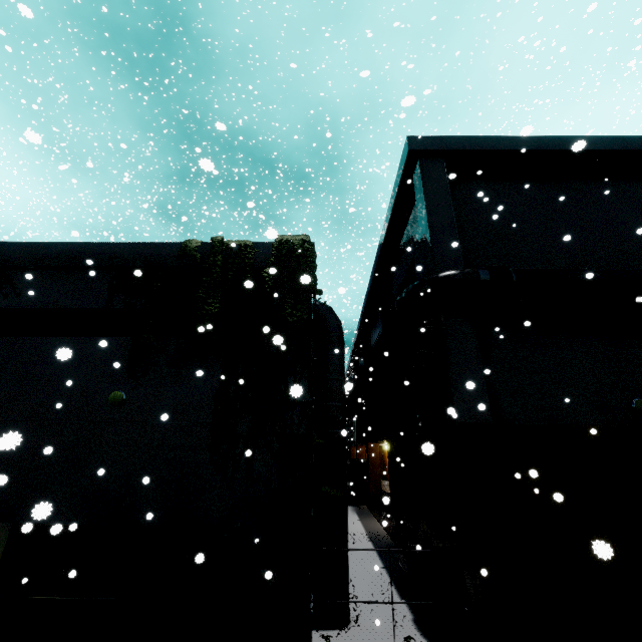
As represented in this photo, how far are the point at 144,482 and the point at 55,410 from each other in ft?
13.3

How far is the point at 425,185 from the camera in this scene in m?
12.1

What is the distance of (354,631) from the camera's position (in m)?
8.09

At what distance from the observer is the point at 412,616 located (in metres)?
8.87

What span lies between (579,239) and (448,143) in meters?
5.95

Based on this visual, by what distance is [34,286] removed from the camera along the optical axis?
10.8 m

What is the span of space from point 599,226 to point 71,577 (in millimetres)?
18952

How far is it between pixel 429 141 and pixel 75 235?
12202 millimetres

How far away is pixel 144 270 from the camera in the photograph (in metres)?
10.9

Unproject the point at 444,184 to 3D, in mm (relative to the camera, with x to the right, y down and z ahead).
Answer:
(4673, -5165, 12109)

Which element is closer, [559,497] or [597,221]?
[559,497]

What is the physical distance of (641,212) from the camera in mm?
12141

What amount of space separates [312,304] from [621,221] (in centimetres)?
1201

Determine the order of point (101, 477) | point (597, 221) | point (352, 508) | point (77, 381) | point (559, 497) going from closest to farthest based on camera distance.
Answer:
point (559, 497) → point (101, 477) → point (77, 381) → point (597, 221) → point (352, 508)

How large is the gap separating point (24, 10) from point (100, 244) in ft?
27.2

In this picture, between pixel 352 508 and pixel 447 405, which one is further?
pixel 352 508

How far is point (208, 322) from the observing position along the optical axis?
32.1 feet

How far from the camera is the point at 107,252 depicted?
11.0 metres

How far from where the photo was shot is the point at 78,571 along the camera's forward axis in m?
7.91

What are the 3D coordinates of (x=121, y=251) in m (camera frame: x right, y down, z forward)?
(-6.86, -2.40, 11.05)

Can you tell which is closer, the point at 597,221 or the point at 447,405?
the point at 447,405

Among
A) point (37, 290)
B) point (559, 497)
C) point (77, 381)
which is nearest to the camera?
point (559, 497)

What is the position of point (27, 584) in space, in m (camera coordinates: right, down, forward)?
(-7.15, 6.42, 7.82)
